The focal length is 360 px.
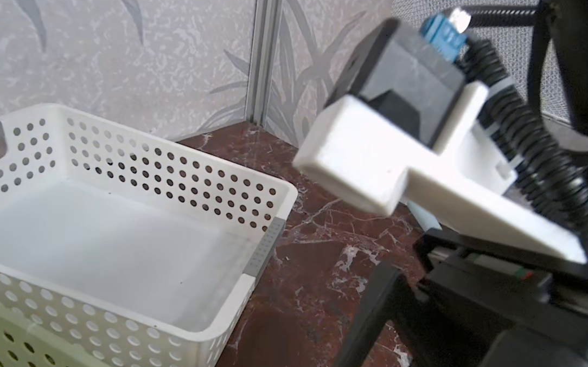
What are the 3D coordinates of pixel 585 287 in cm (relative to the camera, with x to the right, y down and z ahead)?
(8.1, 2.7, 9.3)

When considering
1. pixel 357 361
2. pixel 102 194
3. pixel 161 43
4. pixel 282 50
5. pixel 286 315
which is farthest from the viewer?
pixel 282 50

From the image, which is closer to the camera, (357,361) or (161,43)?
(357,361)

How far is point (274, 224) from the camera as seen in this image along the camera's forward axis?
0.33m

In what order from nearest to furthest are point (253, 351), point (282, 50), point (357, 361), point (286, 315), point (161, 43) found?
point (357, 361), point (253, 351), point (286, 315), point (161, 43), point (282, 50)

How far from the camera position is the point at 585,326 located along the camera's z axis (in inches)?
3.22

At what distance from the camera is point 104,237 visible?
394 millimetres

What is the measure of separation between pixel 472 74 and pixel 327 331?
296mm

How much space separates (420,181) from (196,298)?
11.96 inches

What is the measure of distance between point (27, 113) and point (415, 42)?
17.27 inches

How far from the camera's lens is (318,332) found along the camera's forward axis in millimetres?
343

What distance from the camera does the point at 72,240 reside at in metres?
0.38

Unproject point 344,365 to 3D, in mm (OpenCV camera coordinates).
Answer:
(22, 74, 151)

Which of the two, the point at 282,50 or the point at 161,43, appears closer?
the point at 161,43

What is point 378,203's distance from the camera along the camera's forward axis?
0.288 ft

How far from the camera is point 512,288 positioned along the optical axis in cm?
10.6

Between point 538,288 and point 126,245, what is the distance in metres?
0.38

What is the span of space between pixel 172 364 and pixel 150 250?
166 mm

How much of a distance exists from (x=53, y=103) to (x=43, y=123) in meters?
0.02

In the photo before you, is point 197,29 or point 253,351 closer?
point 253,351

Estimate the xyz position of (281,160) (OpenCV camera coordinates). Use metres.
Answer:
(-0.019, -0.033, 0.624)

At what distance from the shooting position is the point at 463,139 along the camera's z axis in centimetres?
9.5

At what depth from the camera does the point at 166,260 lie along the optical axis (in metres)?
0.38
